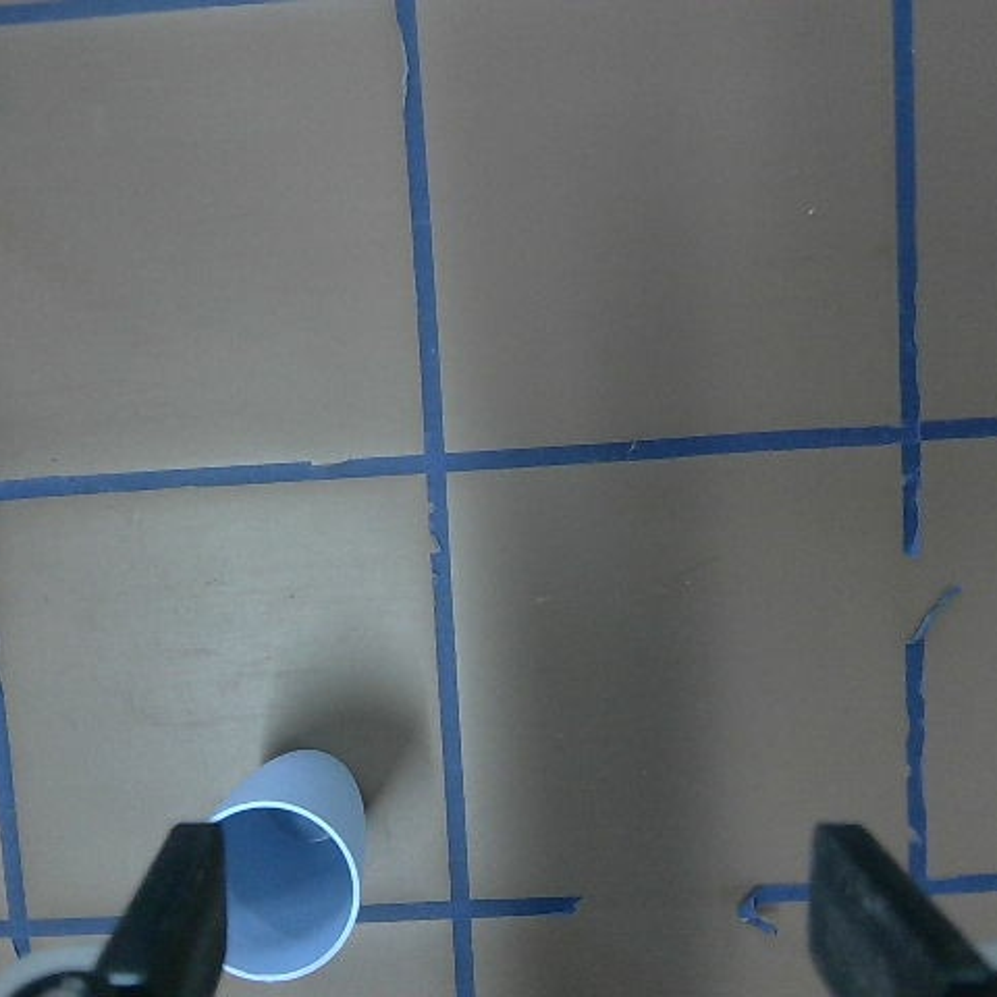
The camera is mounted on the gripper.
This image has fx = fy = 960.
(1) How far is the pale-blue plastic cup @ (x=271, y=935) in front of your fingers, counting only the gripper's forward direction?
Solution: 27.2 cm
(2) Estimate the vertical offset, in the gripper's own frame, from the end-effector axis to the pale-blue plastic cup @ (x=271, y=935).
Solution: down: 17.5 cm
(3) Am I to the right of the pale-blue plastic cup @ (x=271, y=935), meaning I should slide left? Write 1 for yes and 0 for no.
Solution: 1
